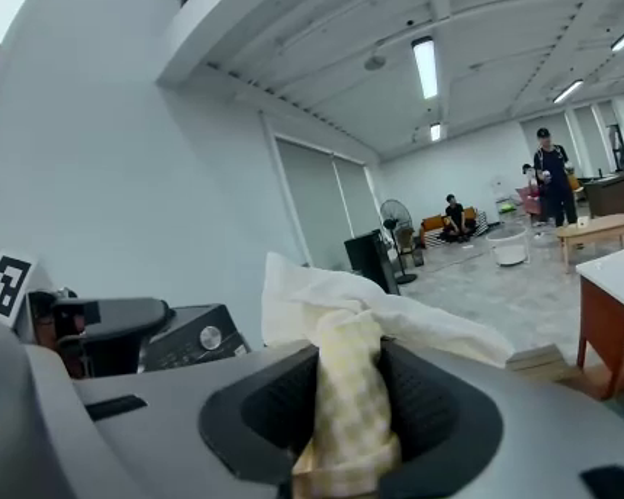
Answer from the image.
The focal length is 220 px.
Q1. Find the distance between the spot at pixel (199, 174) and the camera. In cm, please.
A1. 149.3 cm.

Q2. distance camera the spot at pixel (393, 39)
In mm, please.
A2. I'd estimate 1292 mm.

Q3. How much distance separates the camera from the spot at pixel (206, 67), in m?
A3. 1.457 m or so.

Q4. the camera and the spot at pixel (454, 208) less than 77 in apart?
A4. No.

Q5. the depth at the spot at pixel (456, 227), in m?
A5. 4.286 m, roughly.

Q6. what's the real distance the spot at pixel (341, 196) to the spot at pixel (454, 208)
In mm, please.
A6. Looks like 2770 mm.

